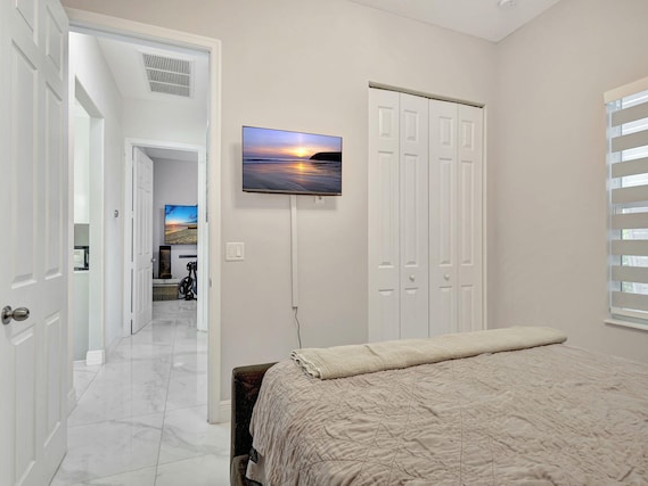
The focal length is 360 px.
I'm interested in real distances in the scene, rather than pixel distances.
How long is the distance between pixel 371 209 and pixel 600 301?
169cm

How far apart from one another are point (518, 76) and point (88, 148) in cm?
405

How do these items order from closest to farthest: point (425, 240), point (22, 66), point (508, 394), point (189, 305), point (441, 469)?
point (441, 469)
point (508, 394)
point (22, 66)
point (425, 240)
point (189, 305)

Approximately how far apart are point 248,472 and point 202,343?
126 inches

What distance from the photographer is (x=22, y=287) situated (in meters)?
1.43

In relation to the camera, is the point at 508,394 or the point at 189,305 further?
the point at 189,305

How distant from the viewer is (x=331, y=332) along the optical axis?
2.69m

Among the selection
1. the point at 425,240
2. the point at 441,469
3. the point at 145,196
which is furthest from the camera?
the point at 145,196

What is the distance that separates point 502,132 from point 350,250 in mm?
1833

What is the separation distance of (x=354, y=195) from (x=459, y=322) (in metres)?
1.51

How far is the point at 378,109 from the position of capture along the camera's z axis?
2.89 metres

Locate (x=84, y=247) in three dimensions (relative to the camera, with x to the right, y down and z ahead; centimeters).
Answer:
(-237, 5, 353)

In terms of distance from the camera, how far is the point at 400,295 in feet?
9.76

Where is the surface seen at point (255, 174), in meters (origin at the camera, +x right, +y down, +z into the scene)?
(-0.46, -0.45, 2.40)

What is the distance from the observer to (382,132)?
2907mm

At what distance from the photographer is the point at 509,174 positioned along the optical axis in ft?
10.6

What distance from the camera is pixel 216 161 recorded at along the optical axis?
236cm

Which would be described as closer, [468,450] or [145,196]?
[468,450]

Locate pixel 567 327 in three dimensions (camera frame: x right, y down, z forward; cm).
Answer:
(182, 63, 275)

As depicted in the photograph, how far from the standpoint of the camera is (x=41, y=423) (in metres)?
1.62

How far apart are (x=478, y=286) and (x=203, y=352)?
290 centimetres

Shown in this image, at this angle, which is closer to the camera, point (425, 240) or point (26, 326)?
point (26, 326)

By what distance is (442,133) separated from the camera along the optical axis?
10.3 feet
